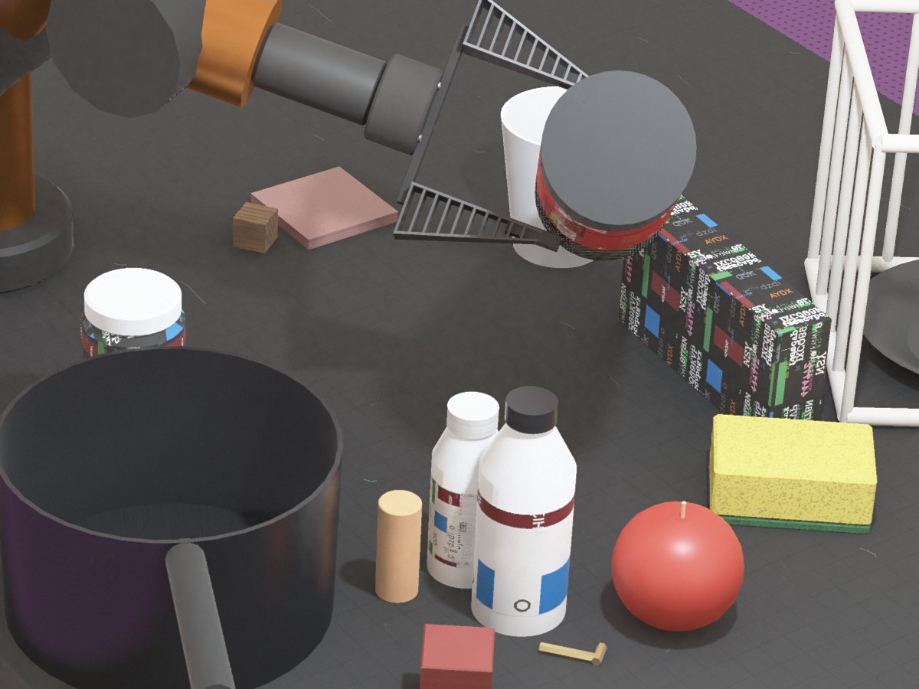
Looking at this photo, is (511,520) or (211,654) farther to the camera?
(511,520)

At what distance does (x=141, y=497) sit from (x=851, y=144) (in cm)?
51.3

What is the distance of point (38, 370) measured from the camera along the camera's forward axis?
2124 mm

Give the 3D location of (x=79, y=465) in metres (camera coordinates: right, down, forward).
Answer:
(-0.229, 0.073, 1.959)

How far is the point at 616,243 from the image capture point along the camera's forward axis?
6.389 feet

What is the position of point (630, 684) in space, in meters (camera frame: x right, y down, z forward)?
(0.099, 0.196, 1.874)

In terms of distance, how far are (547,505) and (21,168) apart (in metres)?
0.52

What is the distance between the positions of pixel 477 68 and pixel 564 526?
0.71m

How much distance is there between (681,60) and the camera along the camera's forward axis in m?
2.53

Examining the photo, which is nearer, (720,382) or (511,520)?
(511,520)

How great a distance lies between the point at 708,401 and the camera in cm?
212.7

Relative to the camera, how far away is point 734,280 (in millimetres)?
2083

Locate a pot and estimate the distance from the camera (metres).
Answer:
[168,481], 1.990 metres

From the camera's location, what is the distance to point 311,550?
183.8 centimetres

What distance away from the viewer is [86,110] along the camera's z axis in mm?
2424

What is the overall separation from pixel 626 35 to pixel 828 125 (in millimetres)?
391

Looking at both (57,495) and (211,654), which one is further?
(57,495)

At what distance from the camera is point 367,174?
7.747ft
